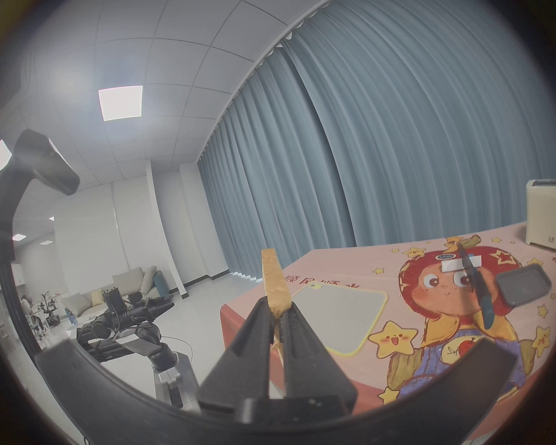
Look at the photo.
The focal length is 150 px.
Estimate the distance between the camera and the bread at [274, 282]. I need it in m. Answer in a sentence. From where the picture was taken, the bread at [274, 282] is about 0.09 m away.
How far is the spot at [340, 111] to the bread at [274, 282]? I need it in m. Answer in a sentence. The vector from the spot at [340, 111] to the bread at [274, 282] has a length of 1.34 m.
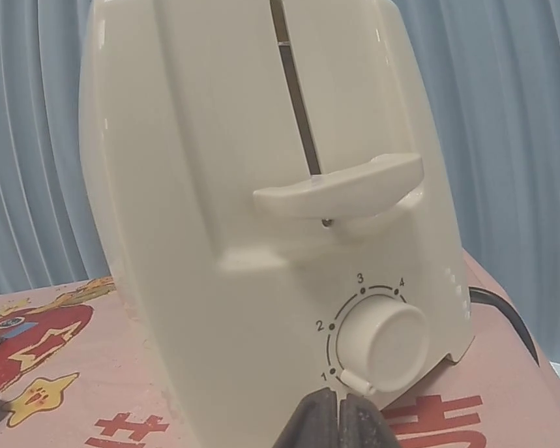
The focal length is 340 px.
Estimate the distance between the camera and the dial at [381, 345]. I need it in m. Answer in a sentence. From where the picture was taken, the dial at [381, 345] is about 0.09 m away.
How far is the lever at [339, 187] to the spot at [504, 370]? I need it in m. Answer in a sentence. The vector from the lever at [339, 187] to the spot at [504, 370] has a length of 0.11 m.
